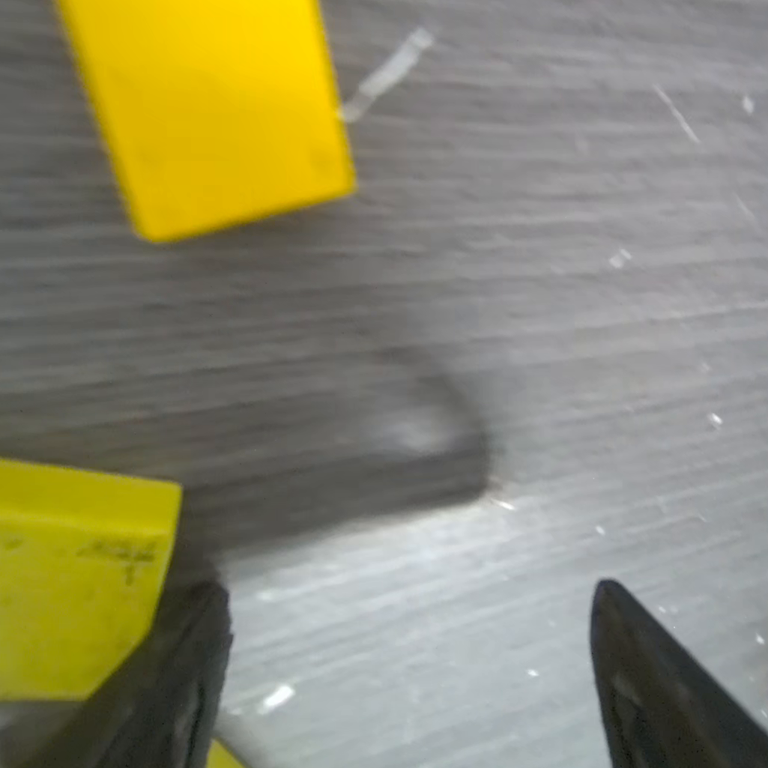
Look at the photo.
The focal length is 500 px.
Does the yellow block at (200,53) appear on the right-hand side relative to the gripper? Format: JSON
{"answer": false}
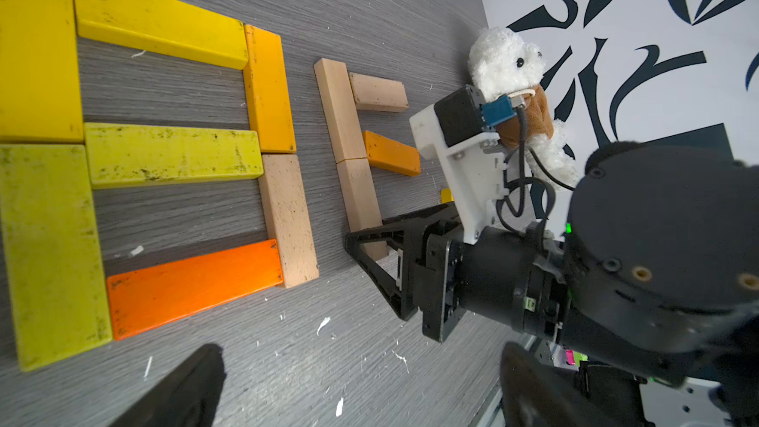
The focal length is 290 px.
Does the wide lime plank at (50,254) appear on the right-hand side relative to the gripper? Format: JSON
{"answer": false}
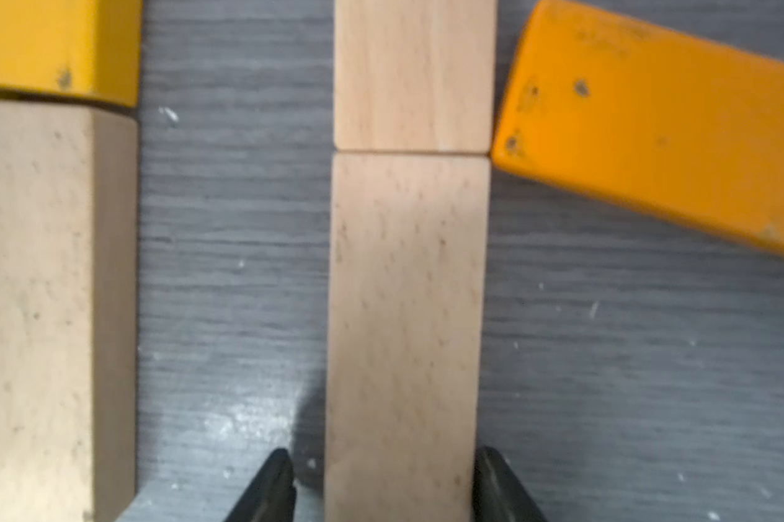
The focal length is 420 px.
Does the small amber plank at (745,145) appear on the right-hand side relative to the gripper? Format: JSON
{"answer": true}
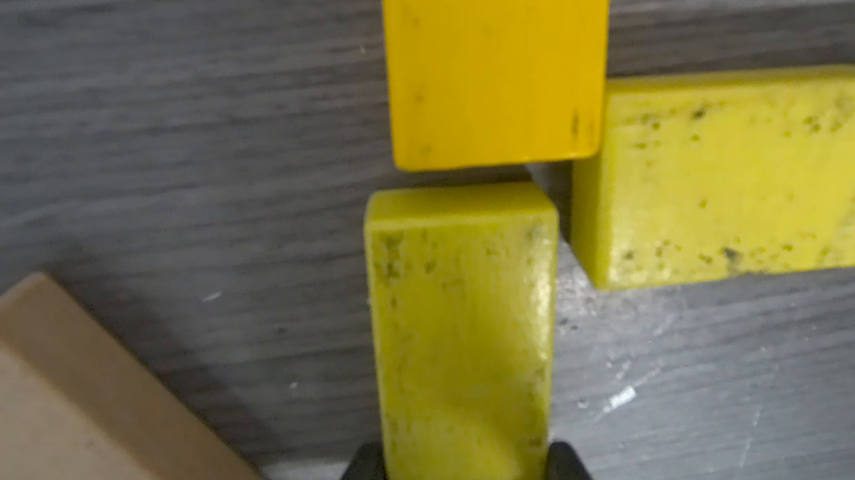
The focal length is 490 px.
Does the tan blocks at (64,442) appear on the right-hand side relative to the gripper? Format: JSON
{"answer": false}
